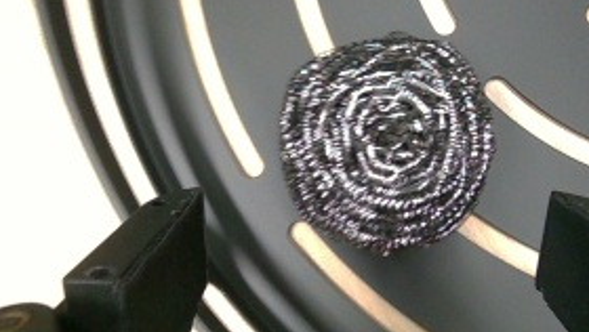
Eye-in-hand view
At which pixel can you see a scourer, and how far away, in inches?

(386, 139), 4.5 inches

Measured from the camera, is the surface at (400, 291) farther than the surface at (194, 280)?

Yep

What's the distance between the surface at (95, 164) and the surface at (499, 131) in inches?

5.5

